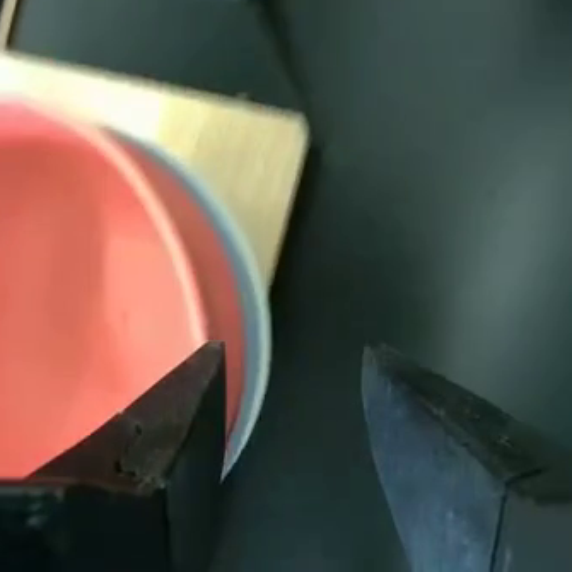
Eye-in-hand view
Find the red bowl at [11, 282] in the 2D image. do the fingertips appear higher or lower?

lower

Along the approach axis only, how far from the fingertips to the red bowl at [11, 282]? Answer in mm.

110

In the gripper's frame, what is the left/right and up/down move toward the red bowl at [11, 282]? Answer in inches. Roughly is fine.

left 4 and down 1

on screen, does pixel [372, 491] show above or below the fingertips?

below

